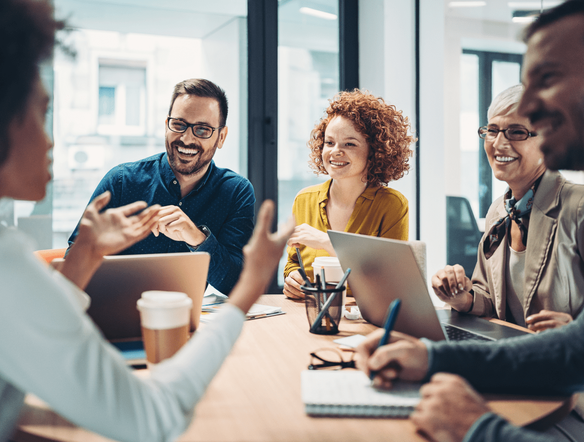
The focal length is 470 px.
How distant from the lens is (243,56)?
3.25 metres

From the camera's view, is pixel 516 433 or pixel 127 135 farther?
pixel 127 135

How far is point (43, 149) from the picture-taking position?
773 millimetres

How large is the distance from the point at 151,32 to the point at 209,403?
9.09ft

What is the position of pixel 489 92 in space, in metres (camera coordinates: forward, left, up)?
(3.26, -1.37, 0.89)

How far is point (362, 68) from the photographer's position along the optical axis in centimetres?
352

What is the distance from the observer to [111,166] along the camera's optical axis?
9.85 ft

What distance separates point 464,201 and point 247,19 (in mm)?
1986

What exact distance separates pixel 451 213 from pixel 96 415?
124 inches

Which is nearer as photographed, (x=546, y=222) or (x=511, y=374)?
(x=511, y=374)

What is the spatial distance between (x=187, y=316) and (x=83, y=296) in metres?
0.23

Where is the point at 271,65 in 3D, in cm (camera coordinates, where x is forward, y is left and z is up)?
(325, 14, 108)

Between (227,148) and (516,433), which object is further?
(227,148)

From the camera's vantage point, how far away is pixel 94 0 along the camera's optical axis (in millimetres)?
2904

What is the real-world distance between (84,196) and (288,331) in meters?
2.09

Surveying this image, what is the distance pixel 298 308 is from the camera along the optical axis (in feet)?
5.52

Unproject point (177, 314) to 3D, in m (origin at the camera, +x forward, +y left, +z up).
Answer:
(1.02, 0.25, -0.20)

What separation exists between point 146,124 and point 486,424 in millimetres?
2801

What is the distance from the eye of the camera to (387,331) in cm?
97

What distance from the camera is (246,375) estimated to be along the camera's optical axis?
41.2 inches

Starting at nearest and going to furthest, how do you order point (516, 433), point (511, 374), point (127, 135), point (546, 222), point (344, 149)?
point (516, 433)
point (511, 374)
point (546, 222)
point (344, 149)
point (127, 135)

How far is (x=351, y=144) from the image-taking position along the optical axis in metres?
2.29

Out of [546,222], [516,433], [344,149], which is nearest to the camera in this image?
[516,433]
